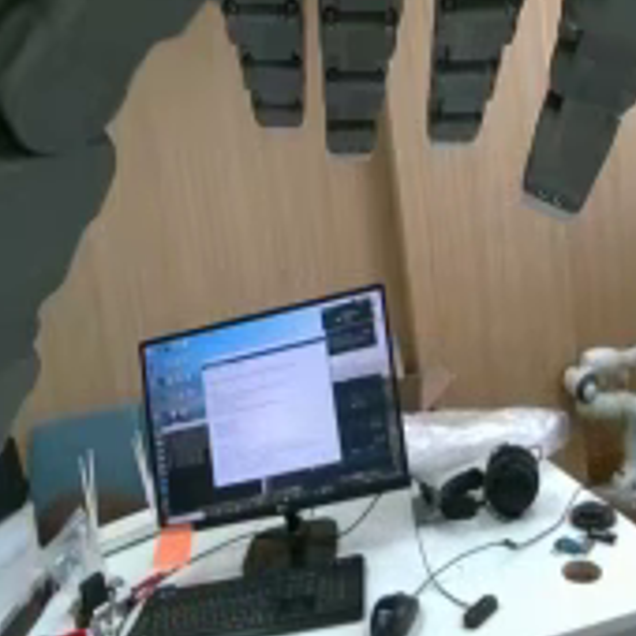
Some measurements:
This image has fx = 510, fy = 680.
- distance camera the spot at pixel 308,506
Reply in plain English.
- Looks like 1.06 meters.
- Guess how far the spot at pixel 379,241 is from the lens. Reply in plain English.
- Its depth is about 2.70 meters.
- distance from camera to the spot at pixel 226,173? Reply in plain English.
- Roughly 2.62 meters.
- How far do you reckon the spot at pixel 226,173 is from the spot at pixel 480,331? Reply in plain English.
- That's roughly 1.42 meters.
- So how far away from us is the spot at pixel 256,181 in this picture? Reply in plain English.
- 2.63 meters from the camera.
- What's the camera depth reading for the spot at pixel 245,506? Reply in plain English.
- I'd estimate 1.08 meters.
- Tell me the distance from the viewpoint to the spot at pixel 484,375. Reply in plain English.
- I'd say 2.59 meters.
